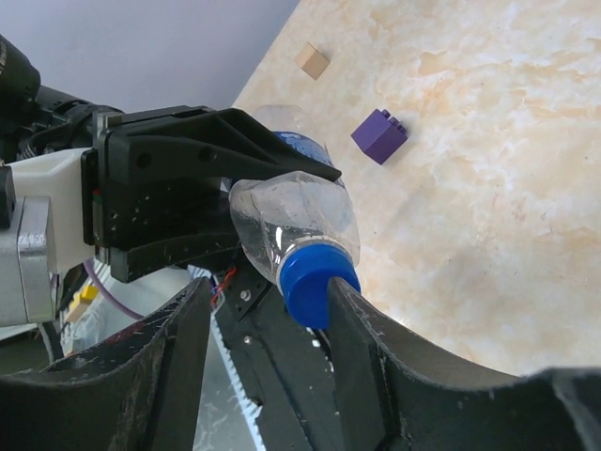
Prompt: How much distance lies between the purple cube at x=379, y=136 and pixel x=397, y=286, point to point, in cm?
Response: 14.5

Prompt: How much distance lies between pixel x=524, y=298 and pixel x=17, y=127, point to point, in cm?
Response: 34.1

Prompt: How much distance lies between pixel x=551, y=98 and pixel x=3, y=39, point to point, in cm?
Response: 37.3

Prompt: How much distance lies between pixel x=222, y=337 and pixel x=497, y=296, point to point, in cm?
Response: 33.1

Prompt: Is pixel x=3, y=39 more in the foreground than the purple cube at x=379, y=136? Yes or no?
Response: yes

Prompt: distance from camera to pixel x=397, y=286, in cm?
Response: 37.3

